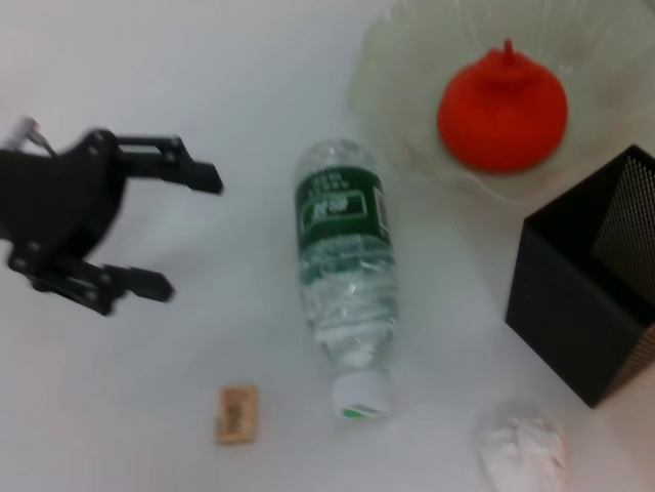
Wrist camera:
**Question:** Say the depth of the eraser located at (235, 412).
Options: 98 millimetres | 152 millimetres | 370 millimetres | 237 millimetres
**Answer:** 370 millimetres

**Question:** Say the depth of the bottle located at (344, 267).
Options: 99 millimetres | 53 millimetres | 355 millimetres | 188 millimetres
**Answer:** 355 millimetres

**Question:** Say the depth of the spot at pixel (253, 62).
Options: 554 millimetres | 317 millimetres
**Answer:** 554 millimetres

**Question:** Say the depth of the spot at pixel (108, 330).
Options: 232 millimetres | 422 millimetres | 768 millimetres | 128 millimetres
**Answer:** 422 millimetres

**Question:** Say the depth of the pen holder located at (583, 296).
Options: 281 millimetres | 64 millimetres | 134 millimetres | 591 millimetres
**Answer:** 281 millimetres

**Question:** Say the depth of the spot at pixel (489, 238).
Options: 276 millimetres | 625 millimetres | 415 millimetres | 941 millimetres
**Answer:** 415 millimetres

